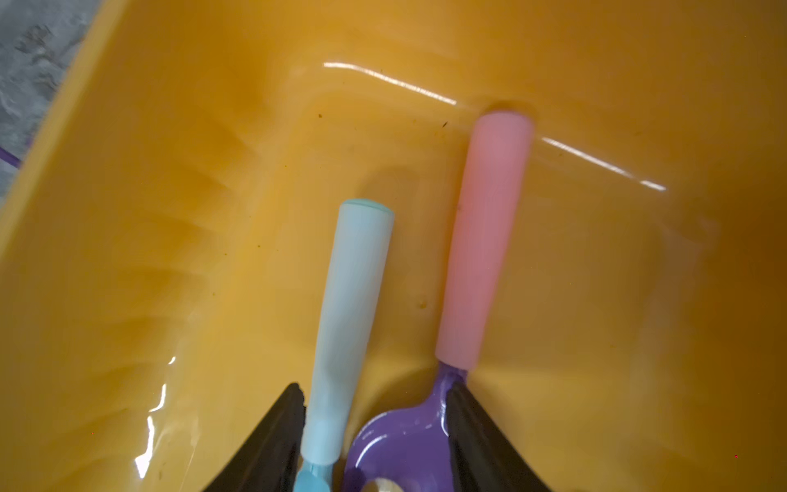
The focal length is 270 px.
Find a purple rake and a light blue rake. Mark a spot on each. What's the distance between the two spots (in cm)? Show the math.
Purple rake: pixel (481, 256), depth ~ 10.9 cm
Light blue rake: pixel (353, 320), depth ~ 10.7 cm
Gap across the image ~ 5.5 cm
Depth gap = 10.9 - 10.7 = 0.2 cm
Total distance = sqrt(gap across the image**2 + depth gap**2) = sqrt(5.5**2 + 0.2**2) = 5.5 cm
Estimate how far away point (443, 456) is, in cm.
11.1
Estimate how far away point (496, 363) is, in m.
0.12
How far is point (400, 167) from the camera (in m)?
0.13
